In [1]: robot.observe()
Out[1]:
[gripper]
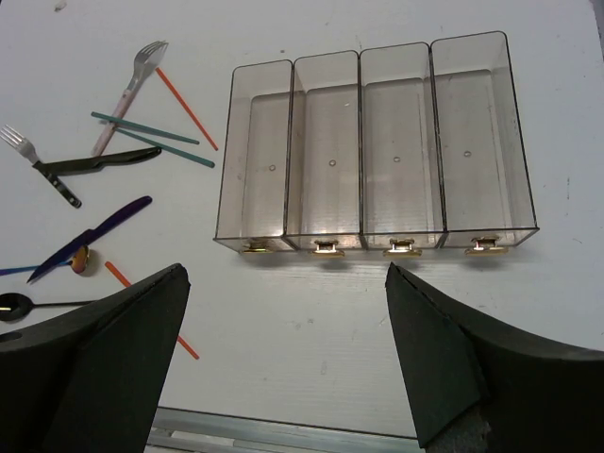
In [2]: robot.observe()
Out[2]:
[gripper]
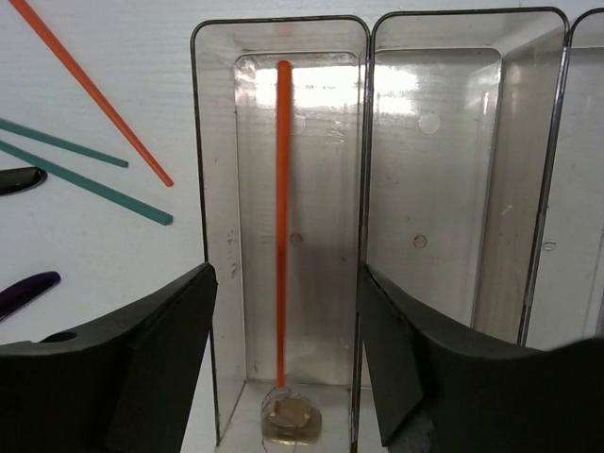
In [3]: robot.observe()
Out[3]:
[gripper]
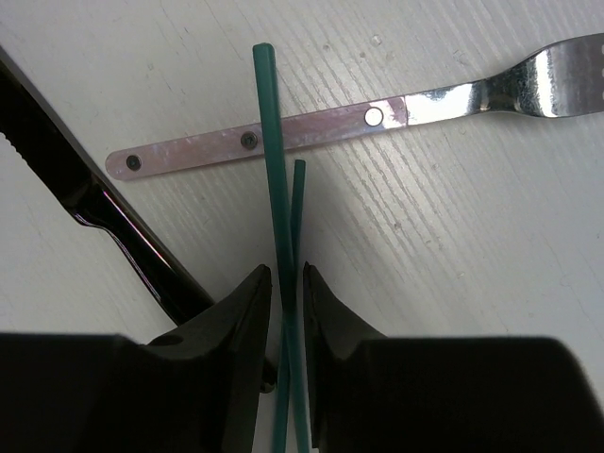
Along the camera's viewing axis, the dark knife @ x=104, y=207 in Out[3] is 14.6 centimeters out.
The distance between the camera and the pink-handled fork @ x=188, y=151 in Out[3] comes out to 14.1 centimeters.
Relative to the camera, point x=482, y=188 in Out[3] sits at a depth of 14.3 centimeters.
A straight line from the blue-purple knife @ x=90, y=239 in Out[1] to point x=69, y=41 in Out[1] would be 37.6 centimeters long.
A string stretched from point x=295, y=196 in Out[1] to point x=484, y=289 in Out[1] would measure 23.3 centimeters.
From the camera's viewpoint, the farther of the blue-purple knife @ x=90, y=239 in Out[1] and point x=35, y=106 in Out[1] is point x=35, y=106 in Out[1].
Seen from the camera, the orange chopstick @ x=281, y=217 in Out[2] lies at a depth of 23.8 centimeters.
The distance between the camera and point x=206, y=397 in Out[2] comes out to 28.1 centimeters.
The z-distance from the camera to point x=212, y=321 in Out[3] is 8.8 centimeters.
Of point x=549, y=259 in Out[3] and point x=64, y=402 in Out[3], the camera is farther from point x=549, y=259 in Out[3].
